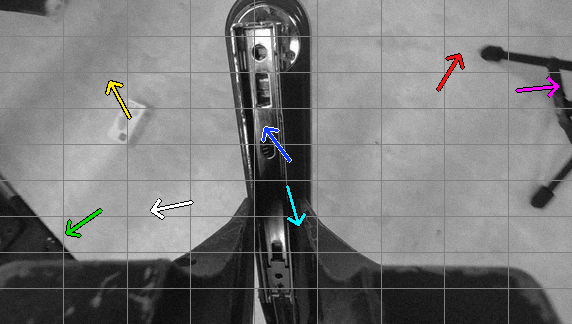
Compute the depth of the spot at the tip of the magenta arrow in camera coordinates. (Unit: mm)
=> It's 283 mm away.
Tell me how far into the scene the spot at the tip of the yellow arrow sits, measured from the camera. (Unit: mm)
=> It's 388 mm away.
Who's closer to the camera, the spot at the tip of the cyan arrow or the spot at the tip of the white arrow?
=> The spot at the tip of the cyan arrow, I think.
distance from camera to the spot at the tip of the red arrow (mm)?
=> Approximately 329 mm.
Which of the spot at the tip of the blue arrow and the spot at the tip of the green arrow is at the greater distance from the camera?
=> The spot at the tip of the green arrow is further.
